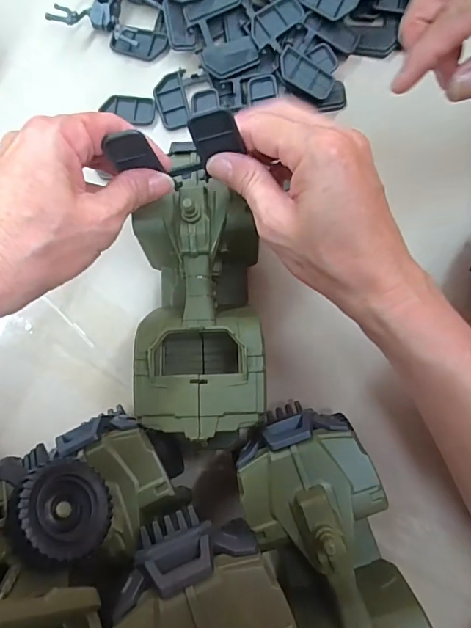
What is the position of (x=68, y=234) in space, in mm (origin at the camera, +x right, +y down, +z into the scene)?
(-73, -35, 189)

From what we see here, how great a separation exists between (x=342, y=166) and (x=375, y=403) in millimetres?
179

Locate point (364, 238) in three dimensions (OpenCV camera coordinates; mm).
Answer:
(60, -35, 201)

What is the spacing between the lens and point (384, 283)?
203mm

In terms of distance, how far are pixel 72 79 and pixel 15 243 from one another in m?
0.245

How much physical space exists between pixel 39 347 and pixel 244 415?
17.8cm

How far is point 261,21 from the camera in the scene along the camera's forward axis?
1.087 ft

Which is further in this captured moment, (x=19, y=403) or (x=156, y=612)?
(x=19, y=403)

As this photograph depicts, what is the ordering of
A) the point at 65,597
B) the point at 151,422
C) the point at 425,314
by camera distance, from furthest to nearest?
the point at 151,422 → the point at 425,314 → the point at 65,597

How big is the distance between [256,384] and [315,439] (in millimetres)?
46

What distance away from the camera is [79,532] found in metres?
0.197

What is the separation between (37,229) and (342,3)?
28.9 centimetres

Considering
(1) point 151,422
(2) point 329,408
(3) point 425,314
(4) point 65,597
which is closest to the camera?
(4) point 65,597

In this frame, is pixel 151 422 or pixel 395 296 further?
pixel 151 422

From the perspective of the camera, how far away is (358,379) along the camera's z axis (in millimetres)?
310

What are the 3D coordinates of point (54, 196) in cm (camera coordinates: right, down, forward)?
(-7.8, -5.1, 18.7)

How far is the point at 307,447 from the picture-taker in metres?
0.249

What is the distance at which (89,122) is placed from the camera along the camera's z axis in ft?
0.674

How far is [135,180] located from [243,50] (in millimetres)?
177

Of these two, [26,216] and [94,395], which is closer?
[26,216]

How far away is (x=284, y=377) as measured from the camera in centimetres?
32.1

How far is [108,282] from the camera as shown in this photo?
13.23 inches

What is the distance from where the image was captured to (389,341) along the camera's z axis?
20.9 cm
